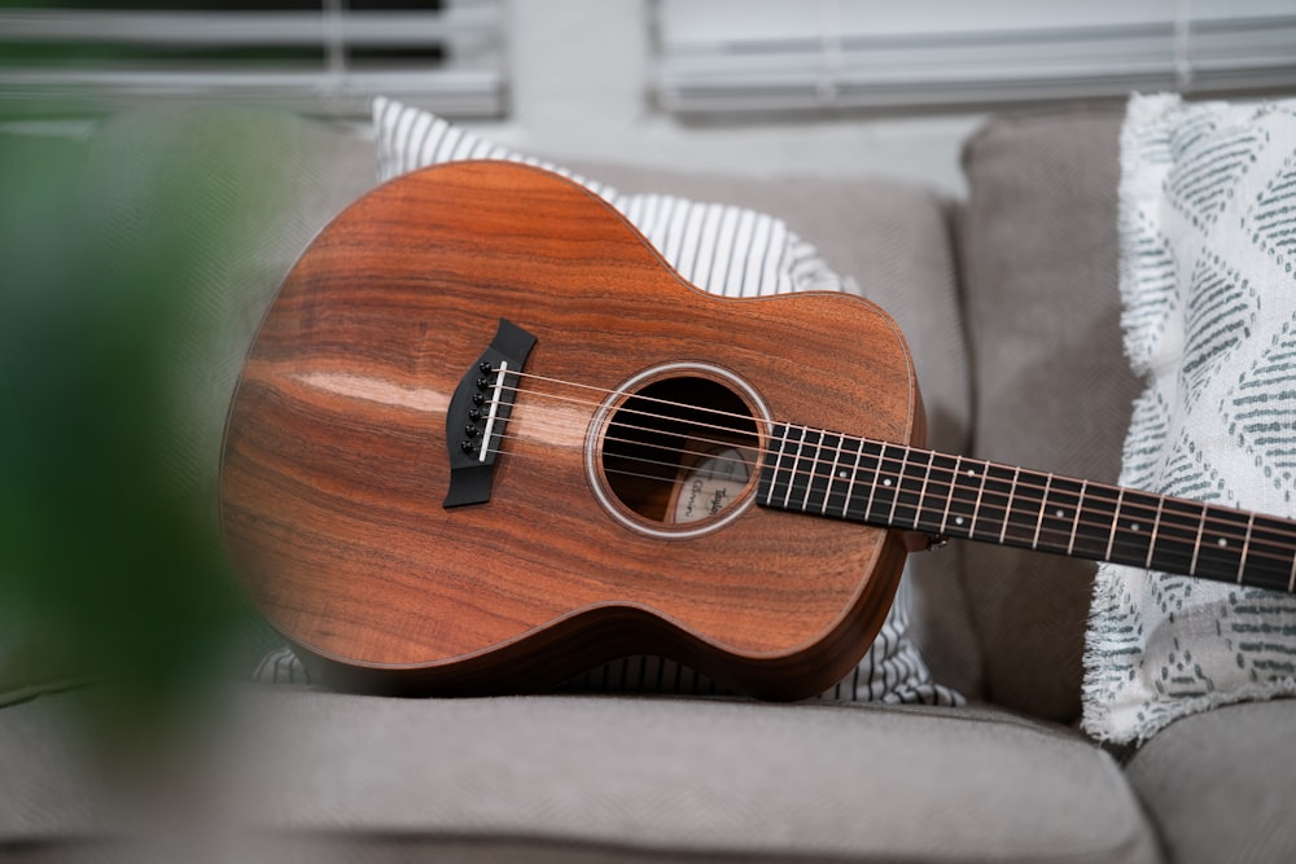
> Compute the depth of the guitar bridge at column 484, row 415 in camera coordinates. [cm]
It's about 83.0 cm away.
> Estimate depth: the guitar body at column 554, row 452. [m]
Roughly 0.821 m.
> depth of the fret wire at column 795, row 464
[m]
Looks like 0.776 m.
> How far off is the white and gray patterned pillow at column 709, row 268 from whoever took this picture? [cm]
I'd estimate 96.8 cm.
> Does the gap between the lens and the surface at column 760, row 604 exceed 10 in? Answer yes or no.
yes
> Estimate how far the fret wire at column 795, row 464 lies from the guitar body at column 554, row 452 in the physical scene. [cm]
Looks like 15.2 cm.
